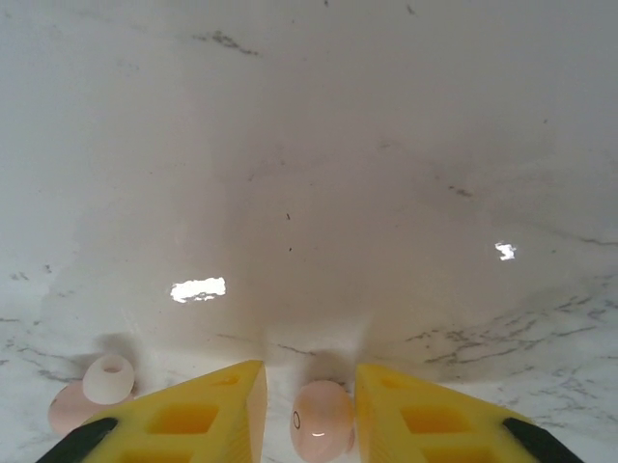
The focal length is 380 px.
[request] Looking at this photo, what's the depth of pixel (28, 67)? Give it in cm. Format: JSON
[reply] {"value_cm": 7.2}
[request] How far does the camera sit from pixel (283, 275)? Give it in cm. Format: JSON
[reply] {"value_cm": 8.6}
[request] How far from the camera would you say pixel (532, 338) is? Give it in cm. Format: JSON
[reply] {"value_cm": 8.5}
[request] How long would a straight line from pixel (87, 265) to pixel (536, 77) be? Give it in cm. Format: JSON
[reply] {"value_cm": 10.3}
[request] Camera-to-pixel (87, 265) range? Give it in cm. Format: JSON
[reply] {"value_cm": 9.1}
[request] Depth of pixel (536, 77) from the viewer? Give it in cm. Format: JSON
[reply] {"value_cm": 6.3}
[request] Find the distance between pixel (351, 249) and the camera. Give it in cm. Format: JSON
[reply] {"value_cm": 8.1}
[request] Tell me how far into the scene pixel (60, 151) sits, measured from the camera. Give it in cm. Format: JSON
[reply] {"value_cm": 7.9}
